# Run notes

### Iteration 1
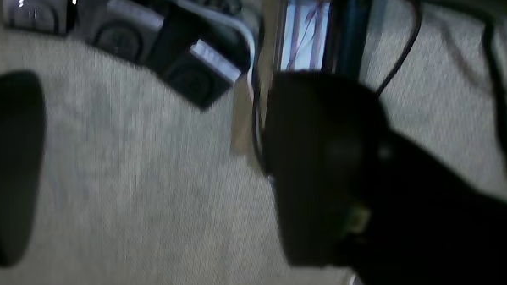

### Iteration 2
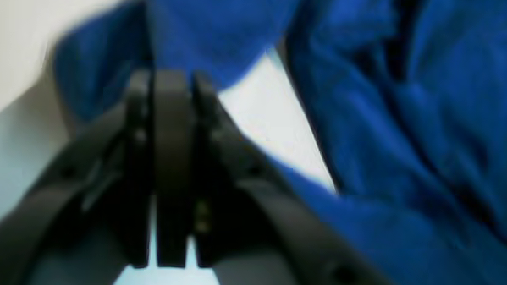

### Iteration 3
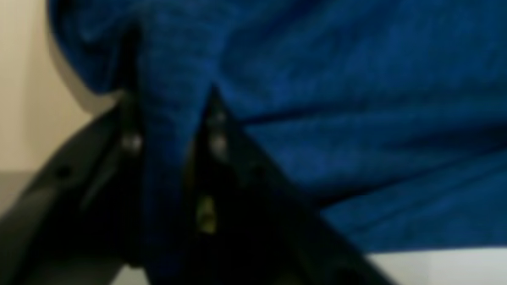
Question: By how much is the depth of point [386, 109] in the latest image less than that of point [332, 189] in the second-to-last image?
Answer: 145 millimetres

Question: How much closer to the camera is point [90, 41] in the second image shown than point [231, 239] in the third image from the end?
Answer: 185 millimetres

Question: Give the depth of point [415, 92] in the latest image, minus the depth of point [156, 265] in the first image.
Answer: -244 millimetres

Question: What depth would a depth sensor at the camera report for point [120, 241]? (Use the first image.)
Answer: 370 millimetres

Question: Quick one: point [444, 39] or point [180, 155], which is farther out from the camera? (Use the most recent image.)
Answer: Point [444, 39]

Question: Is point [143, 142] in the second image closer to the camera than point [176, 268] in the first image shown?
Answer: Yes

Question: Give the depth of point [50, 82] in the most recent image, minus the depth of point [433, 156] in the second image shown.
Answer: -199 millimetres

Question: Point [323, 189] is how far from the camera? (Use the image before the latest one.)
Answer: 277 millimetres

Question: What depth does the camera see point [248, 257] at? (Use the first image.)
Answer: 389 millimetres

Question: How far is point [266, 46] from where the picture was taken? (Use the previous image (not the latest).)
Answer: 251 millimetres

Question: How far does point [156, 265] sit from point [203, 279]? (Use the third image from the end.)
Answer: 41 millimetres

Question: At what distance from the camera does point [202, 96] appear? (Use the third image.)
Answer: 104 millimetres

